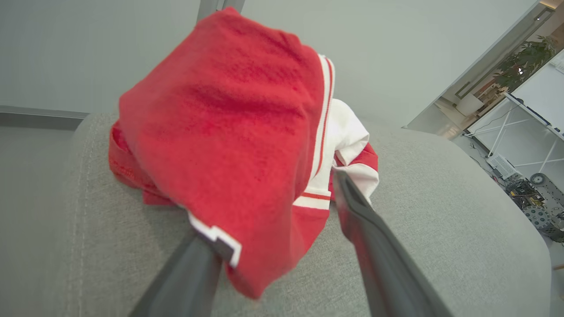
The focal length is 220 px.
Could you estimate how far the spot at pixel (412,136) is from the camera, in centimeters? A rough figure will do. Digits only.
51
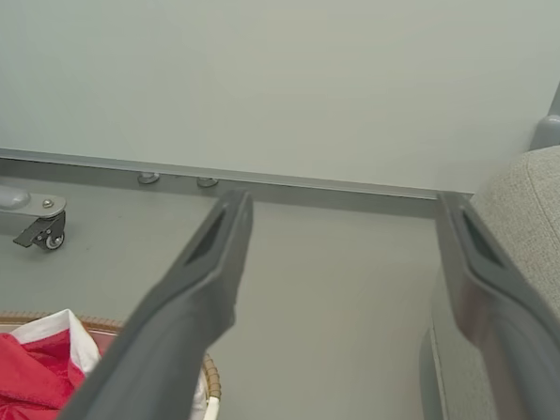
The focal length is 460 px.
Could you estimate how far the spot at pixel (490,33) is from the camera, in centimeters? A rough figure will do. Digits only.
57
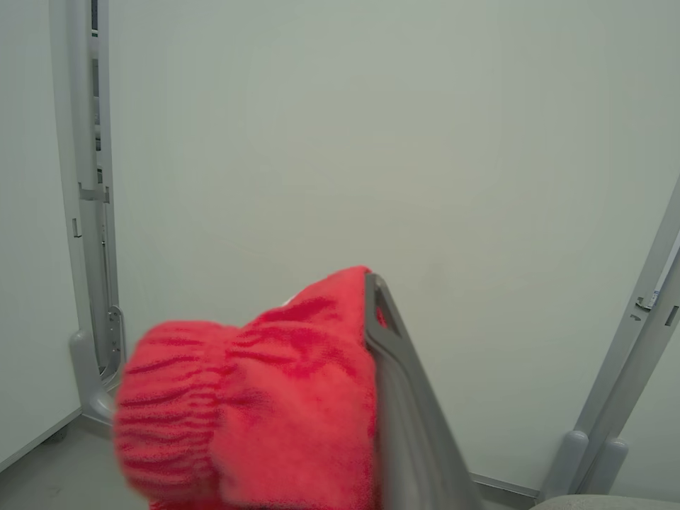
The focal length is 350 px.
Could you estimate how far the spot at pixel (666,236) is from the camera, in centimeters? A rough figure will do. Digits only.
49
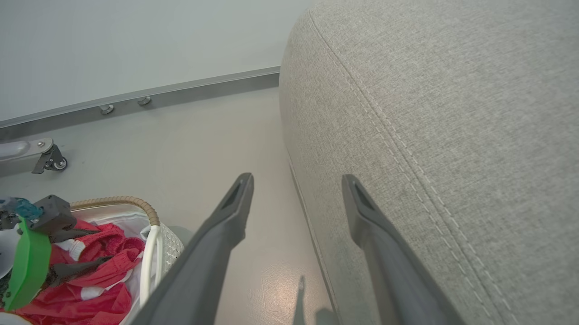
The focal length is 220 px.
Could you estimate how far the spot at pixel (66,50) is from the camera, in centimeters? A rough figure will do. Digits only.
46
